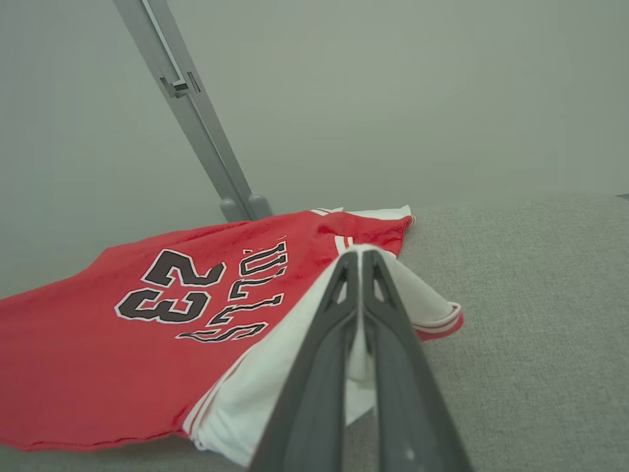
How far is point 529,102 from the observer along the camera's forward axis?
561 mm

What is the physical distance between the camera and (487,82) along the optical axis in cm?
54.6

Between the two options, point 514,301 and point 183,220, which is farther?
point 183,220

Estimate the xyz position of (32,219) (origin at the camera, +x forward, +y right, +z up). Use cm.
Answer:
(81.9, -67.4, 4.0)

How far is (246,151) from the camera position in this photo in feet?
2.19

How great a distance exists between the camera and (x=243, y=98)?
0.60 meters

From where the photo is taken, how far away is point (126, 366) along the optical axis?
0.25m

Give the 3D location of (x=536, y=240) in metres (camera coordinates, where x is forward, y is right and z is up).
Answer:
(0.298, 0.220, -0.005)

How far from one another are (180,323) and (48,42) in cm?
58.7

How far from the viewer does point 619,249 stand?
269 mm

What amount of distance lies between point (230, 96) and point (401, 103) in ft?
1.03

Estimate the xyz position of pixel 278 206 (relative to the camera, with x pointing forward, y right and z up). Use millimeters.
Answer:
(751, -82, 68)

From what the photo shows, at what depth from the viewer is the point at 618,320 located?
0.22 metres

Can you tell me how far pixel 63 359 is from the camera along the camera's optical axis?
10.42 inches

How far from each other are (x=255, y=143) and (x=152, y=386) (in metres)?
0.51

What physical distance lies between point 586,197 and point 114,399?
0.49 meters

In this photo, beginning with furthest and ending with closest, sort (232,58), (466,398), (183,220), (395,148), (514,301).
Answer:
(183,220) → (395,148) → (232,58) → (514,301) → (466,398)

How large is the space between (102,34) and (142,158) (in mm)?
225

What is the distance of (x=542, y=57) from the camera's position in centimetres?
51.2

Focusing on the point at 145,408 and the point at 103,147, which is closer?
the point at 145,408

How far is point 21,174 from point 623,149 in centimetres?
129.5

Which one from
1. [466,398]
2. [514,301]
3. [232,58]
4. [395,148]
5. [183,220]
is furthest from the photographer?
[183,220]

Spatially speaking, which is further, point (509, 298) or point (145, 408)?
point (509, 298)
